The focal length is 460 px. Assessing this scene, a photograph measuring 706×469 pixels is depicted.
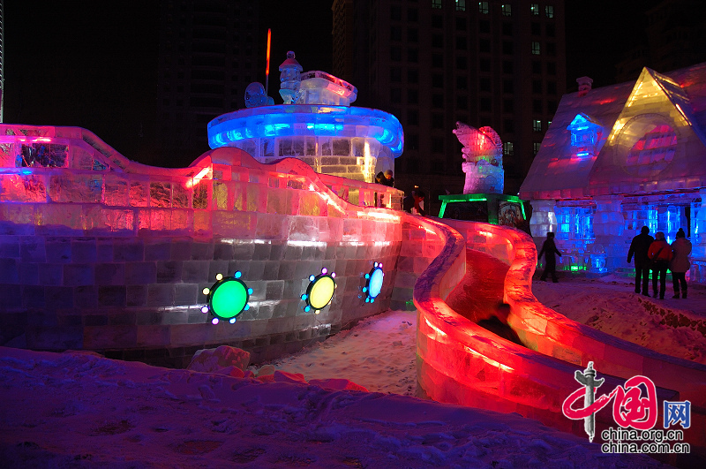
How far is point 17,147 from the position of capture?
683 cm

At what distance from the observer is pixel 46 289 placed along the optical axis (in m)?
6.80

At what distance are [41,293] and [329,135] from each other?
8901mm

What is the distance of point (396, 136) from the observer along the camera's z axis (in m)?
15.3

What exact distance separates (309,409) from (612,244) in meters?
16.2

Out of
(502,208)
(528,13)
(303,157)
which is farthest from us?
(528,13)

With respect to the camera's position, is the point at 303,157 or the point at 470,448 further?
the point at 303,157

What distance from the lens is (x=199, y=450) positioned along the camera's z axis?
311cm

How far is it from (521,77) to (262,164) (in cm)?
5196

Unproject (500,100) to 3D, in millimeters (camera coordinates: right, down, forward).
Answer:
(16935, -15368, 52812)

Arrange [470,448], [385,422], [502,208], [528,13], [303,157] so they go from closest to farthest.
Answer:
[470,448]
[385,422]
[303,157]
[502,208]
[528,13]

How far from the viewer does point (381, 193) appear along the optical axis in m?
12.1

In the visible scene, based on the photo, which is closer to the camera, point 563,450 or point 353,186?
point 563,450

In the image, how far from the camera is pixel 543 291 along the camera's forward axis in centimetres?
1325

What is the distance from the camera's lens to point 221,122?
14.4 meters

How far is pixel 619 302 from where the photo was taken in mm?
11219

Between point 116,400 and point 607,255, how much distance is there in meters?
17.3

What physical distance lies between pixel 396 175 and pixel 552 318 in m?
42.1

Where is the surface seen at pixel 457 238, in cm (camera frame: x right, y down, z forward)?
(235, 8, 1035)

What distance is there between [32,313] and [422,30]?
1995 inches

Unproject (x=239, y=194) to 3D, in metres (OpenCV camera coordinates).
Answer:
(-1.93, -0.68, 7.85)

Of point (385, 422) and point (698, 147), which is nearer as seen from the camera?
point (385, 422)

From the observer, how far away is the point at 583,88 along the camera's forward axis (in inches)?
846
